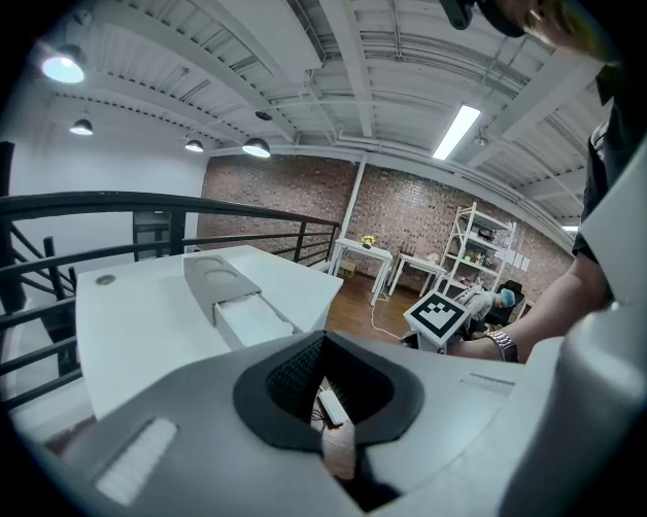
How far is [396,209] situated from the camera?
2807mm

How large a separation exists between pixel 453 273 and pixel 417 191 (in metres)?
1.687

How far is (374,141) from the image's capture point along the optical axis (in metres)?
2.346

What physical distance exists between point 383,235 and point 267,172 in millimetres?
3237

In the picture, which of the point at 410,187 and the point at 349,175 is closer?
the point at 410,187

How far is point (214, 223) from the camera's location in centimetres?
420.9

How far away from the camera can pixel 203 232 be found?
4.408 metres

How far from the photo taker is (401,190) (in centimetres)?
271.9

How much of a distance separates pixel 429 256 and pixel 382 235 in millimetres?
987

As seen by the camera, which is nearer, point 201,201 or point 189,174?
point 201,201

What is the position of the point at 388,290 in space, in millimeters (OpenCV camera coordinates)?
(1232, 616, 2778)

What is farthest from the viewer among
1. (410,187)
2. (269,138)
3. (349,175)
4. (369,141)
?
(269,138)

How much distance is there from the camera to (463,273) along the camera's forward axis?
2.470 metres

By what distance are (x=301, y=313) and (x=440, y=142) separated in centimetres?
239.4

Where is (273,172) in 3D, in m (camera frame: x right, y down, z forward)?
(-1.265, -2.171, 3.537)

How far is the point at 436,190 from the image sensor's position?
252.6cm

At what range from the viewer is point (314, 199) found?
3.351 m

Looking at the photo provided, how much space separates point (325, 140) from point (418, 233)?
9.436 ft

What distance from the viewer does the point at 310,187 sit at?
131.32 inches

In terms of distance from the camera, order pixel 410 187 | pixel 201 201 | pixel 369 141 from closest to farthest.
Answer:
pixel 201 201
pixel 369 141
pixel 410 187

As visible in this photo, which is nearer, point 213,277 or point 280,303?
point 213,277

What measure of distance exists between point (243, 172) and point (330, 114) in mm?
2911

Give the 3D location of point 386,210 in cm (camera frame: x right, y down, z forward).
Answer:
(124.5, -94.3, 285.9)
